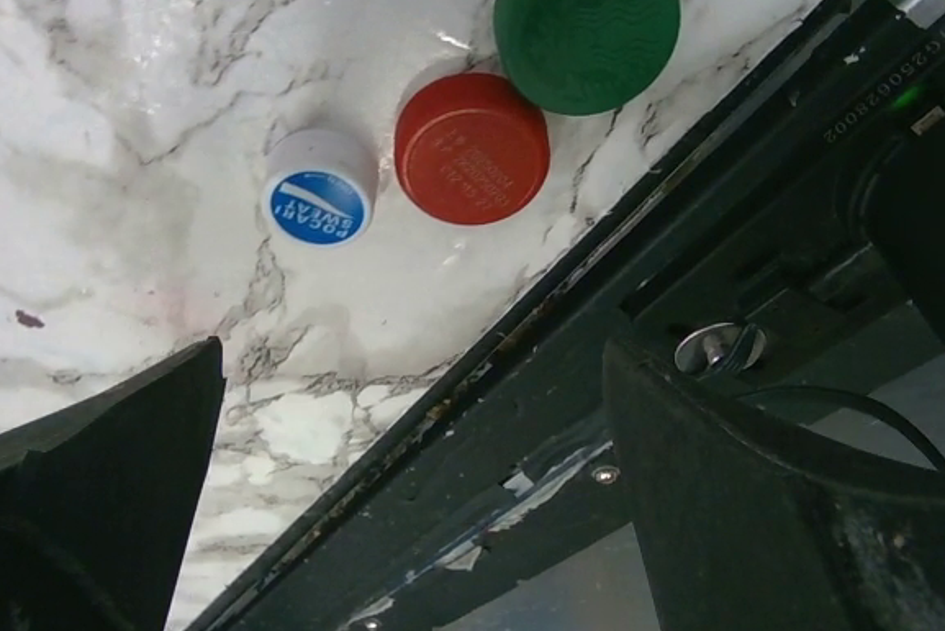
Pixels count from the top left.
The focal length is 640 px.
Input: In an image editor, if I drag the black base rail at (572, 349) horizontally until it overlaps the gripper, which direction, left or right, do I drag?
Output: Left
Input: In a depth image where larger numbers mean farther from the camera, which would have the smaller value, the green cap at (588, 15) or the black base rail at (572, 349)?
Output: The green cap
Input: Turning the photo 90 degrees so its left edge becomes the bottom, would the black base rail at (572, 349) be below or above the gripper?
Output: Above
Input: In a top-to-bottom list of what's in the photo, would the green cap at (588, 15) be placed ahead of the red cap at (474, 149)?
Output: Yes
